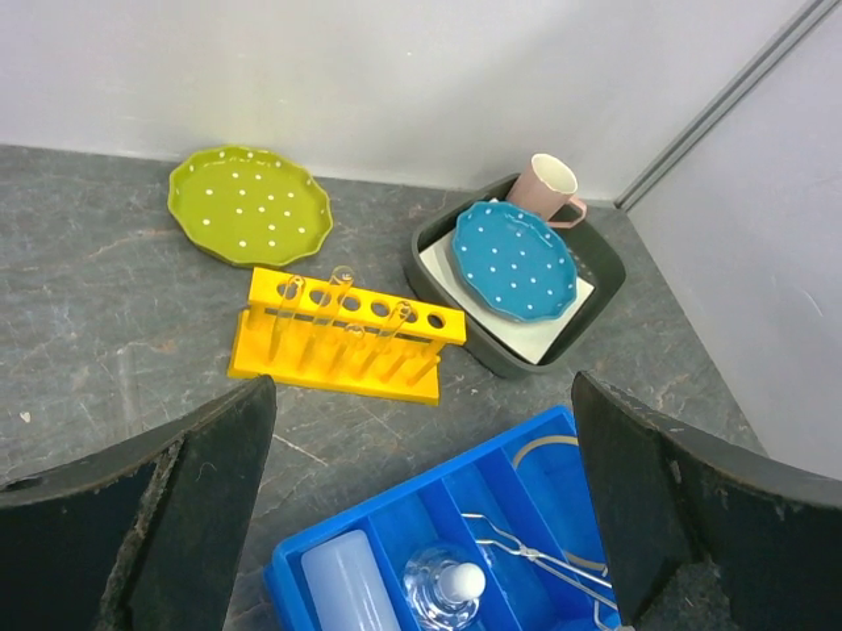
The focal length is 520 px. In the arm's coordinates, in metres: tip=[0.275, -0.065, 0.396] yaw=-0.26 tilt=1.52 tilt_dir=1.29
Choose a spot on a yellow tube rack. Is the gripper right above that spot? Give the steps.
Yellow tube rack: at (329, 355)
Spot straight below the gripper: (269, 572)
Offset right in the picture ~ 0.034 m
Offset up in the picture ~ 0.234 m
Picture right, in the arm's axes = (cos(yaw), sin(yaw)) = (cos(-0.26), sin(-0.26)) = (0.966, -0.257)
Picture up, in the arm's axes = (-sin(yaw), cos(yaw)) = (0.257, 0.966)
Move = offset right * picture right + offset up * picture up = 0.034 * (0.966, -0.257) + 0.234 * (0.257, 0.966) = (0.093, 0.217) m
Target = tip + move = (0.275, -0.065) + (0.093, 0.217) = (0.368, 0.152) m
Distance to move = sqrt(0.093**2 + 0.217**2) = 0.236 m
Lined up (within 0.02 m)? 0.236 >= 0.02, so no
